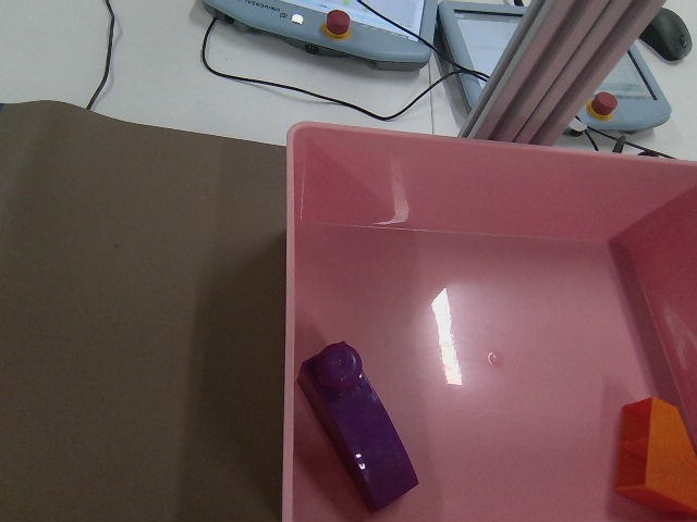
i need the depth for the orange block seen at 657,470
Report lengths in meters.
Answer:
It's about 0.32 meters away.
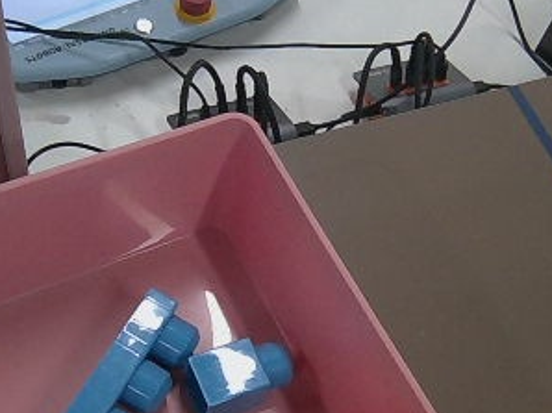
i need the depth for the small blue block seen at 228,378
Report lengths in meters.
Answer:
It's about 0.47 meters away.
